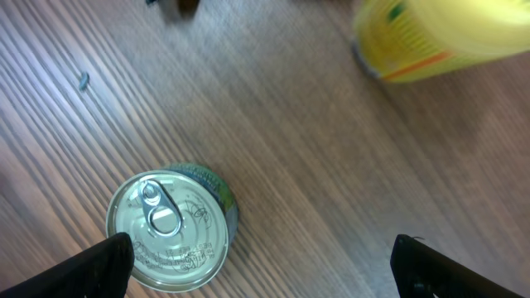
Operator: Please estimate how far the metal can at [174, 207] lies ahead of the gripper tips along its pointing axis. Answer in centimetres.
Robot: About 4 centimetres.
Operator: Does the metal can at [174, 207] lie on the left-hand or right-hand side of the gripper?
Robot: Left, I think.
